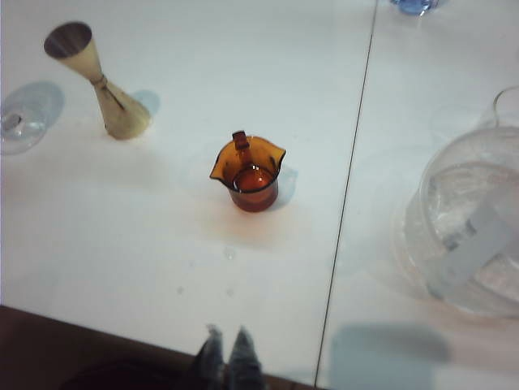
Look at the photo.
1. From the camera's view, can you rule out the jigger seen at x=97, y=85 being to the right of the small amber measuring cup seen at x=248, y=175?
Yes
2. To crop this photo so the jigger seen at x=97, y=85 stays in but the small amber measuring cup seen at x=248, y=175 is cut off, which side should I trim from, right or left?
Right
